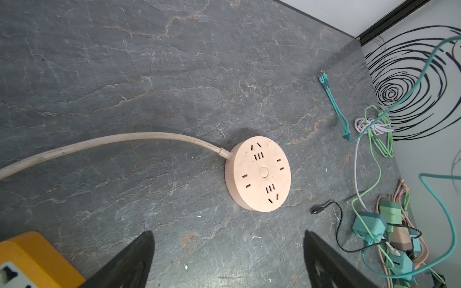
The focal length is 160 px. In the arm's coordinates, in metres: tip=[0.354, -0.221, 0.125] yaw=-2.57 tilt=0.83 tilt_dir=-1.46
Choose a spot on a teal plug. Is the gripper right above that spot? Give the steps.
Teal plug: pixel (373, 219)
Where the gripper would land: (184, 214)
Offset right in the picture ≈ 0.354 m
Offset up in the picture ≈ -0.026 m
Picture right, in the arm's axes = (cos(yaw), sin(yaw)) = (cos(-2.57), sin(-2.57)) = (-0.841, -0.541)
Picture up, in the arm's axes = (-sin(yaw), cos(yaw)) = (0.541, -0.841)
Move = offset right · picture right + offset up · picture up = 0.354 · (-0.841, -0.541) + (-0.026) · (0.541, -0.841) = (-0.312, -0.170) m
New position = tip + move = (0.354, -0.221) + (-0.312, -0.170) = (0.042, -0.391) m
Distance to move = √((-0.312)² + (-0.170)²) = 0.355 m
Lined up (within 0.02 m)? 0.355 ≥ 0.02, so no
